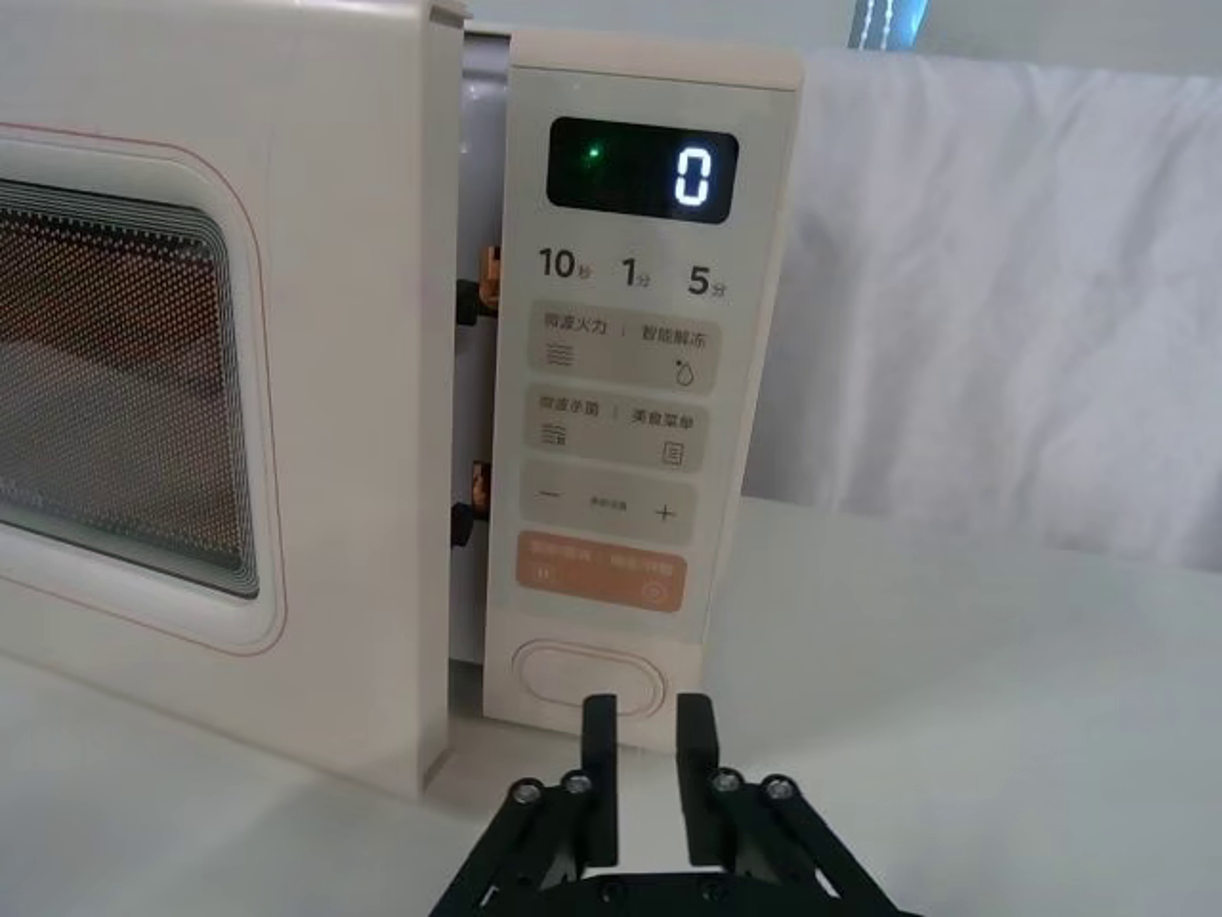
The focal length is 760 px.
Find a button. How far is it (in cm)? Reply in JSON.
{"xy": [562, 673], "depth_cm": 28.2}
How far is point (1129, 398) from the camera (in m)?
0.555
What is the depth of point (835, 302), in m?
0.571
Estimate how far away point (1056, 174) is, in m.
0.515
